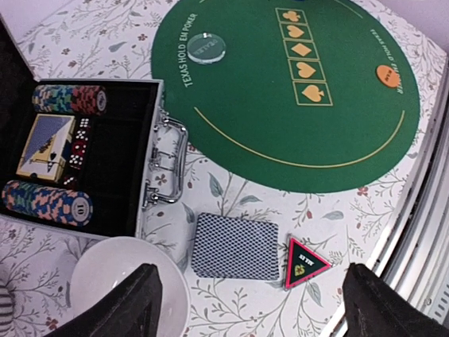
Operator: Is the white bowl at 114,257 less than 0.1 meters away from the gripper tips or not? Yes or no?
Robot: No
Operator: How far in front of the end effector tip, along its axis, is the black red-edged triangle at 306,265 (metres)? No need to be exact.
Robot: 0.14 meters
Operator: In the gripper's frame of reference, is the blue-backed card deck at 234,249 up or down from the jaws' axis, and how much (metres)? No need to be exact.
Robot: 0.13 meters down
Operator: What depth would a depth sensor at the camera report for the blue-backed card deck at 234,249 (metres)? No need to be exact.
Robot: 0.27 meters
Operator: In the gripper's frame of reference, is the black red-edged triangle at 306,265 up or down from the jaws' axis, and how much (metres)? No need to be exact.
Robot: 0.16 meters down
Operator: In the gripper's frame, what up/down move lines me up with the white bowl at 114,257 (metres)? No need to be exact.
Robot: 0.11 meters down
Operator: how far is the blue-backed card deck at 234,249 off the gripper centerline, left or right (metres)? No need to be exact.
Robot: 0.02 meters left
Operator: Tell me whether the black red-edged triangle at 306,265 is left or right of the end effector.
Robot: Right
